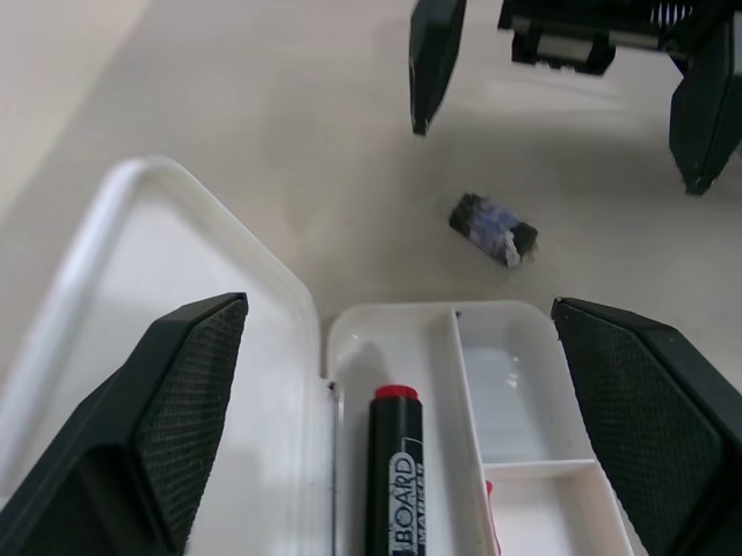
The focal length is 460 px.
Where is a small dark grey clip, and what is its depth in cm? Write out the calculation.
Pixel: (495, 227)
Opposite edges: (457, 204), (526, 253)
Apparent size = sqrt((526 - 457)**2 + (253 - 204)**2) = 85 px
True size ~ 4.0 cm
Distance = focal length * true size / apparent size = 460 * 4.0 / 85 = 21.6 cm
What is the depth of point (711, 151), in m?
0.12
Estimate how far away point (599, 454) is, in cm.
8.2
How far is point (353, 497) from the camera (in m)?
0.15
